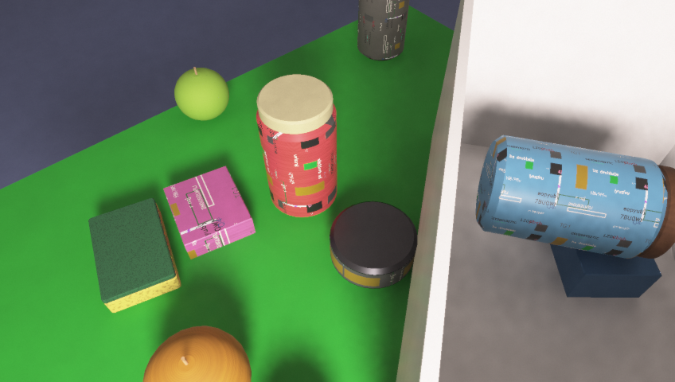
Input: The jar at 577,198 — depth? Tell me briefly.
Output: Roughly 37.2 centimeters.
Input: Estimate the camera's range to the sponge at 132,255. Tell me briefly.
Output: Somewhere near 45.4 centimeters.
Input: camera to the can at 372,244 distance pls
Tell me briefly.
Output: Depth: 45.0 centimeters.
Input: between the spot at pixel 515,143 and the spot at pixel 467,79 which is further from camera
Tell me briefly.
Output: That would be the spot at pixel 467,79.
